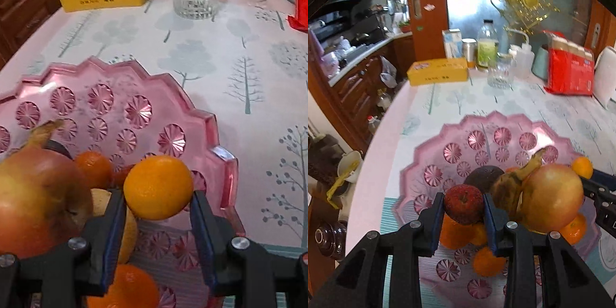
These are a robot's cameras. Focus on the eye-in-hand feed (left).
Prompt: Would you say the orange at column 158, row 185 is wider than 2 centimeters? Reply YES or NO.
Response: YES

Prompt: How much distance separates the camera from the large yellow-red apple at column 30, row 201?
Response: Roughly 9 centimeters

